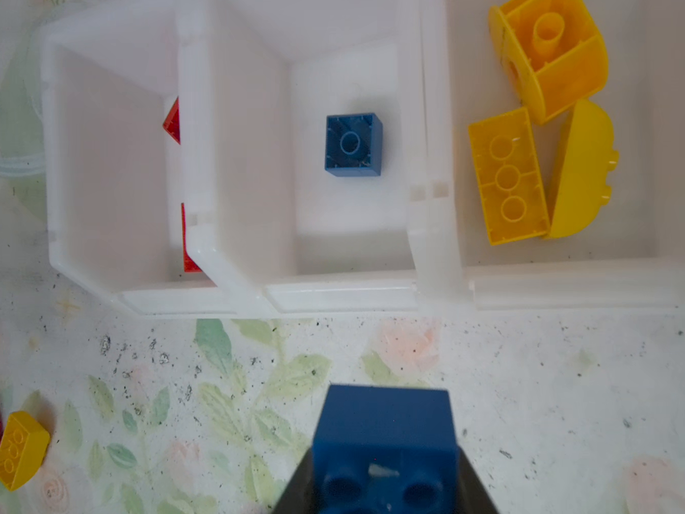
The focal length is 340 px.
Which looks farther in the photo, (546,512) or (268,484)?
(268,484)

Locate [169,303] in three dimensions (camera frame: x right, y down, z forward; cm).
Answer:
(-11.7, 3.0, 25.5)

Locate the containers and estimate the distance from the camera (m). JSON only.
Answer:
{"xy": [344, 297], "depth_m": 0.198}

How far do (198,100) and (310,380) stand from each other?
0.179 m

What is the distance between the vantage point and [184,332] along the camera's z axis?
302mm

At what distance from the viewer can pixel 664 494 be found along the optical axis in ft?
0.536

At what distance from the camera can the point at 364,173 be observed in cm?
21.7

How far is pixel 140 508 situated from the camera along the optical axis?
324mm

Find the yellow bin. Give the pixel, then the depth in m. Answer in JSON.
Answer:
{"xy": [565, 284], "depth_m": 0.149}

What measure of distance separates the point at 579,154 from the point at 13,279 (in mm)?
511

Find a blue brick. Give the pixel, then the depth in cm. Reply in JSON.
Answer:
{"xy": [381, 422], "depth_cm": 7.8}

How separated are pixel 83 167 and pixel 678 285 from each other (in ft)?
1.128

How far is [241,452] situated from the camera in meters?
0.279

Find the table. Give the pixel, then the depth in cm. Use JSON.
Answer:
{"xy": [593, 395], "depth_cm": 17.8}

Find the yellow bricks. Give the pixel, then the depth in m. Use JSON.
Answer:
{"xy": [507, 175], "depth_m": 0.176}

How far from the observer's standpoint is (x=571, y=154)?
15.3 centimetres

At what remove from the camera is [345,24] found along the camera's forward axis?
215mm

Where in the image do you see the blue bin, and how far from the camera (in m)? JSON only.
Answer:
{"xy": [248, 130], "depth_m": 0.212}

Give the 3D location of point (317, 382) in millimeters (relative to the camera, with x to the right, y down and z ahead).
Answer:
(-16, 85, 251)

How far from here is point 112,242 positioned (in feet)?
0.870

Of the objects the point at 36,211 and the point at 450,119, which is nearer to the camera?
the point at 450,119

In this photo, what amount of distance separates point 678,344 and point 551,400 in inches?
2.82

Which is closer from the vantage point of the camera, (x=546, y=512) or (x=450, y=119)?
(x=450, y=119)
